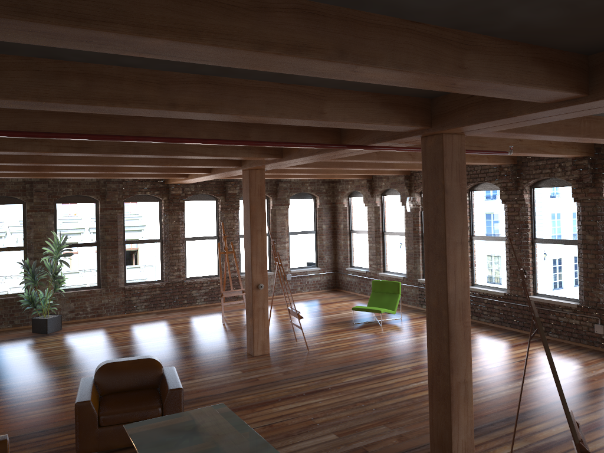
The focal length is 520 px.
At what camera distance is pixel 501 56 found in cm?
303

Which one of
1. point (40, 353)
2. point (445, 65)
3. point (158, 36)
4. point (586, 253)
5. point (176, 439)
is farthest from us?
point (40, 353)

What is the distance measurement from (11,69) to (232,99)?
1.39 m

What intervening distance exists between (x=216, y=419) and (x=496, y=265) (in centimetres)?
737

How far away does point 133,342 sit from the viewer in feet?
31.8

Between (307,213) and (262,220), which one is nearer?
(262,220)

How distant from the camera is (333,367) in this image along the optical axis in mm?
7889

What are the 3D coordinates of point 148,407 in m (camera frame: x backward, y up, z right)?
(-5.42, -2.13, -1.60)

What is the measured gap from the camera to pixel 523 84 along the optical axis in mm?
3116

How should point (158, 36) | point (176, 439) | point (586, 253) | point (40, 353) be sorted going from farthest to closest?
point (40, 353) → point (586, 253) → point (176, 439) → point (158, 36)

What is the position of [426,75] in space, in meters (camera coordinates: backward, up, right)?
(-2.78, 0.67, 0.66)

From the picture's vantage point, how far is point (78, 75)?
327cm

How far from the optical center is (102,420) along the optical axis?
17.3 ft

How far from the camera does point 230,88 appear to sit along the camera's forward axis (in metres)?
3.77

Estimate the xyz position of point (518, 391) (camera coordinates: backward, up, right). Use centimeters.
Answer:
(-668, -243, 277)

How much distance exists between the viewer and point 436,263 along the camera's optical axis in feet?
16.0

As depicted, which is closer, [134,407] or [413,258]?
[134,407]

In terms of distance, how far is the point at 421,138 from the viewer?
198 inches

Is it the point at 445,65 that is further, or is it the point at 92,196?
the point at 92,196

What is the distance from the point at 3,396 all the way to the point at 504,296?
8482 millimetres

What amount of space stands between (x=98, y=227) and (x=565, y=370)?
9857 millimetres

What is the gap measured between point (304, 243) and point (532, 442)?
32.5 ft

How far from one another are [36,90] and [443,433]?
440 cm
